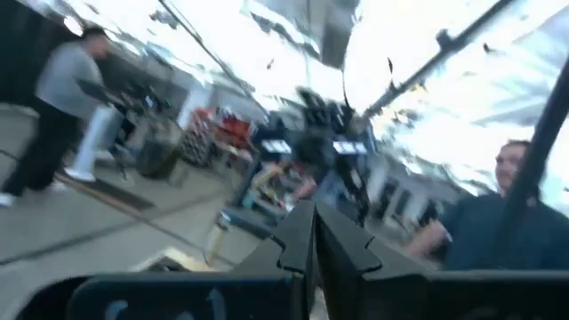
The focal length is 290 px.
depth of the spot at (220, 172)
around 15.1 ft
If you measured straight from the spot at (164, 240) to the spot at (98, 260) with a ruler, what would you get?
around 2.2 ft
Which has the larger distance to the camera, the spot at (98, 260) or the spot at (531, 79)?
the spot at (531, 79)
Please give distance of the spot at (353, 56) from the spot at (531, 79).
around 6.4 ft
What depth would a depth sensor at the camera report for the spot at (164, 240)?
around 8.9 ft
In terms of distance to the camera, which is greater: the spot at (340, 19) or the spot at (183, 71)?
the spot at (183, 71)
